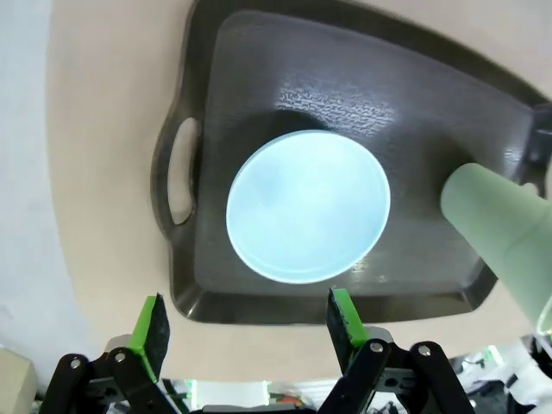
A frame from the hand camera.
[INFO] which farther the surface at (x=27, y=94) vs the blue bowl at (x=308, y=205): The surface at (x=27, y=94)
[INFO] spatial distance the surface at (x=38, y=327) to the blue bowl at (x=308, y=205): 76.4 in
[INFO] range the surface at (x=162, y=333) to the surface at (x=237, y=237): 4.0 in
[INFO] true distance the surface at (x=27, y=94) to the surface at (x=317, y=80): 45.8 in
[INFO] the surface at (x=239, y=237) distance from viewpoint: 8.4 in
[INFO] depth reading for the surface at (x=38, y=327): 54.3 in
[INFO] depth at the surface at (x=317, y=80): 8.7 in
[INFO] distance camera to the surface at (x=162, y=333): 4.8 in
